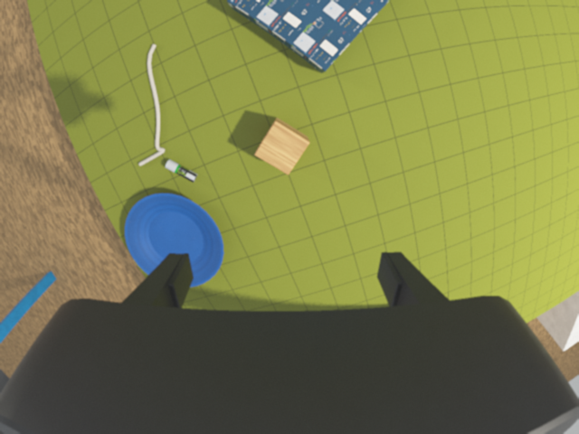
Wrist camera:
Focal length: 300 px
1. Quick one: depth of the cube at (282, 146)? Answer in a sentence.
The range from the camera to the cube at (282, 146) is 36.4 centimeters.
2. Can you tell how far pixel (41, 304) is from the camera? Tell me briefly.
The distance between the lens and pixel (41, 304) is 161.8 centimeters.
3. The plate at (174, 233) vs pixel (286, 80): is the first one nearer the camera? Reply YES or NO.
NO.
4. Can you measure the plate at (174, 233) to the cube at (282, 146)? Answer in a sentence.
A straight line from the plate at (174, 233) to the cube at (282, 146) would be 24.2 centimeters long.
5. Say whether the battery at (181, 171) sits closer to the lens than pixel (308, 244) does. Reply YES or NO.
YES.
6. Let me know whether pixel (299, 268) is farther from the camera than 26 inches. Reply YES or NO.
NO.
